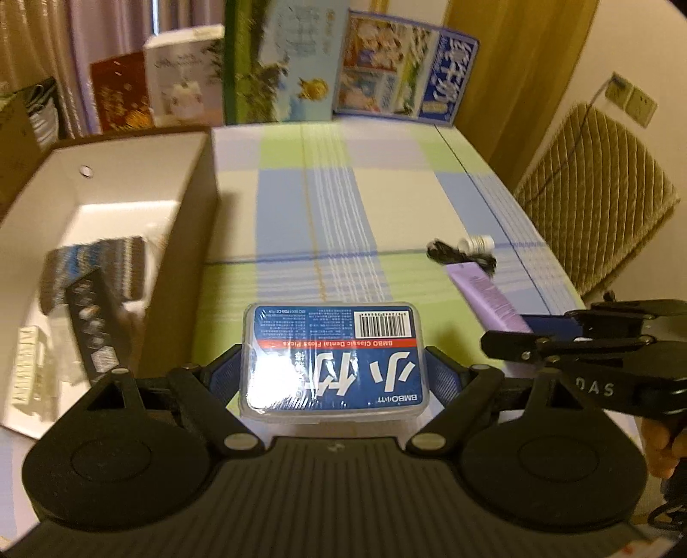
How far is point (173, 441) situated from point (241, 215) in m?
0.370

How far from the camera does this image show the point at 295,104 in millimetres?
527

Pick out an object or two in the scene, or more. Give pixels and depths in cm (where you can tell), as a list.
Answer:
- coiled black cable (462, 256)
- blue label (335, 361): 12.9 cm
- lilac plastic tube (487, 296): 20.9 cm

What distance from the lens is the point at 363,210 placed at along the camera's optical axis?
43.3 centimetres

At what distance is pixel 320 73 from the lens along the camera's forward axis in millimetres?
486

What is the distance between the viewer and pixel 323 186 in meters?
0.452

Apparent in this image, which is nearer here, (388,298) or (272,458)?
(272,458)

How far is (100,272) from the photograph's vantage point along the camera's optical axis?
0.224 metres

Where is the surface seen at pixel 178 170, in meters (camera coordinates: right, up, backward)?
(-0.198, 0.128, -0.355)

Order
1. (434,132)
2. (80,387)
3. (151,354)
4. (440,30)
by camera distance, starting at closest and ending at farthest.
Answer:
(151,354) → (80,387) → (440,30) → (434,132)

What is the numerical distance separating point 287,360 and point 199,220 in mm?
225

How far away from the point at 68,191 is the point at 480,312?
52.2 cm

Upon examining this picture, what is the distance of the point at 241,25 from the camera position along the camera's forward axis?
0.375m

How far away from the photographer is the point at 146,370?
0.523 feet

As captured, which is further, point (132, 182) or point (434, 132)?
point (434, 132)

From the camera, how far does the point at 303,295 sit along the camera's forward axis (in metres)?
0.339

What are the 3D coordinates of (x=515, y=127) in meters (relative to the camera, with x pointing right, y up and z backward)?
(0.555, 0.445, -0.803)
